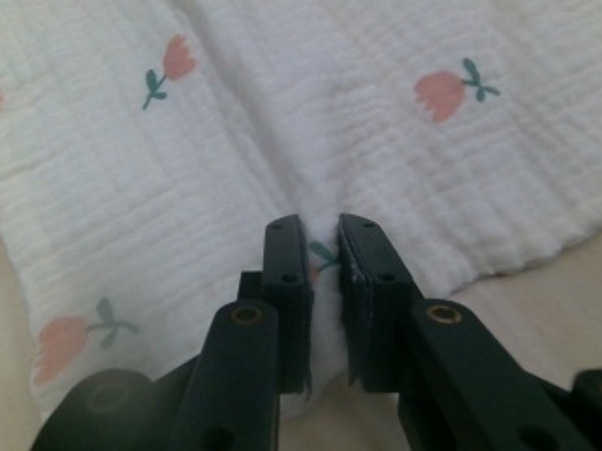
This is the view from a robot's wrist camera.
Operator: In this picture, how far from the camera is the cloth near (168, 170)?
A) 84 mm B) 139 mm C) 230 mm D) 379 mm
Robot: B
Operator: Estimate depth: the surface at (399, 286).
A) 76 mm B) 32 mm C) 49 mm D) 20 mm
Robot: A
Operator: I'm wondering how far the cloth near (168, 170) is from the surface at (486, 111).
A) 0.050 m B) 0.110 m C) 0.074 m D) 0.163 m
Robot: B
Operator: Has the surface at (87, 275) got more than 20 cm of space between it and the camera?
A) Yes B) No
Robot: B
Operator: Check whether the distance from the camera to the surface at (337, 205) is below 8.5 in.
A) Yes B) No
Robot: A
